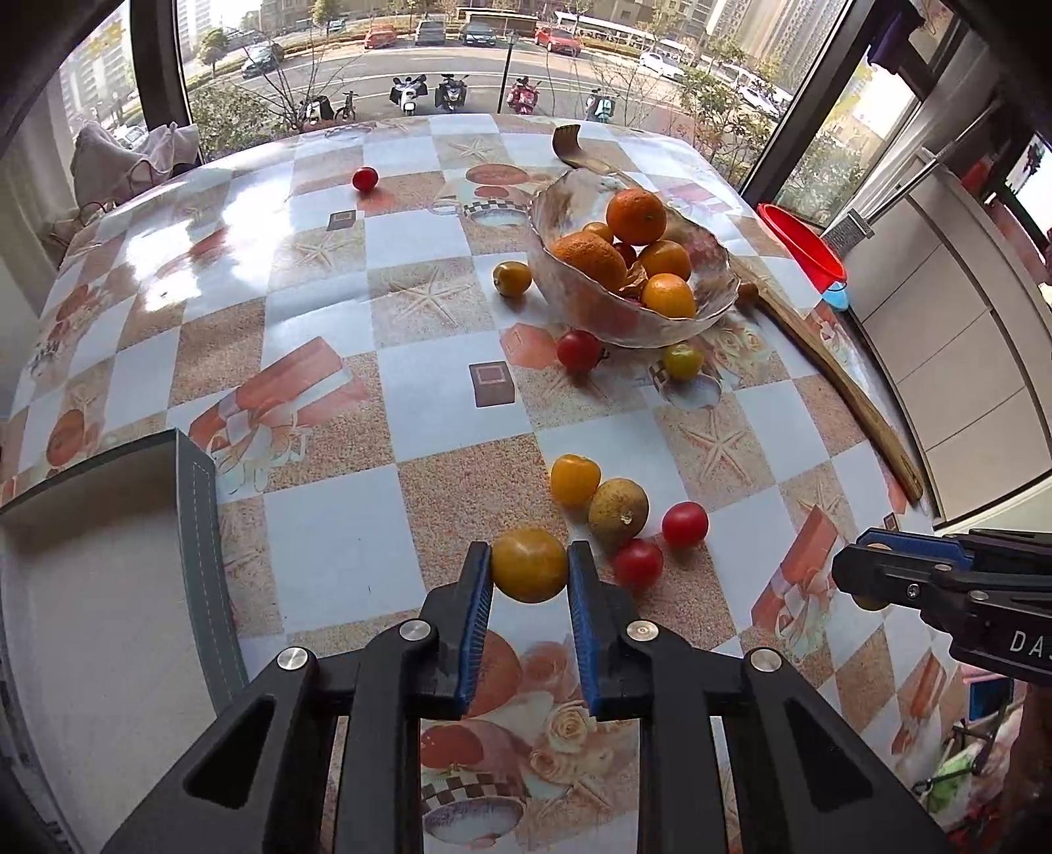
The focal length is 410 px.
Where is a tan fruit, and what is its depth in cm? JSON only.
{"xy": [618, 511], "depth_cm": 15.7}
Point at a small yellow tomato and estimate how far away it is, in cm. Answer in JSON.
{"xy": [575, 477], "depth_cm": 16.7}
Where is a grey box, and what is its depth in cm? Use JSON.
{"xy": [196, 525], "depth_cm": 12.2}
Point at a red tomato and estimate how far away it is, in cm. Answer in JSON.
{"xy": [365, 179], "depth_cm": 23.8}
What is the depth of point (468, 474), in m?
0.176
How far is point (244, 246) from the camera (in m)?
0.209
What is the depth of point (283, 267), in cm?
20.5
